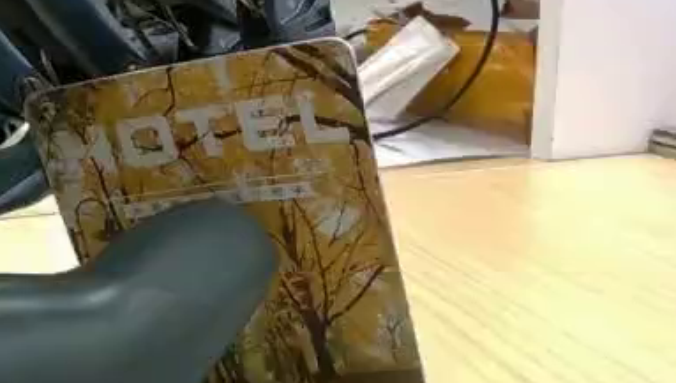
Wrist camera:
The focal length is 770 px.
[request] Would you say the spot at (436, 205) is behind the spot at (599, 46), depth-wise, from the camera's view? Answer yes or no.
[reply] no
[request] Measure how far the spot at (600, 235) and the spot at (592, 29) are from each other. (in centimetres) Reply in plain English.
[reply] The spot at (600, 235) and the spot at (592, 29) sit about 16.4 cm from each other.
[request] Let me check the distance from the spot at (578, 15) to the spot at (599, 46). (in centimetres) Reply in plain English.
[reply] Measured in 3D, the distance from the spot at (578, 15) to the spot at (599, 46) is 2.6 cm.
